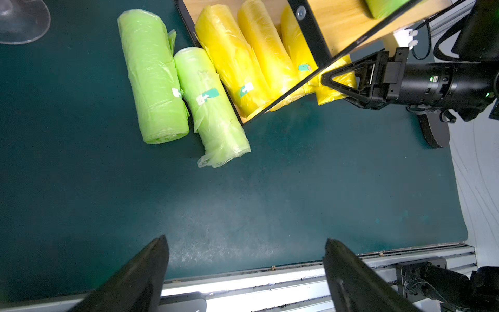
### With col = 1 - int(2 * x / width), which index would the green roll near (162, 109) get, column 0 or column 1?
column 1

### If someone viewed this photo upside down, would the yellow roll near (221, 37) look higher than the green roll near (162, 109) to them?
no

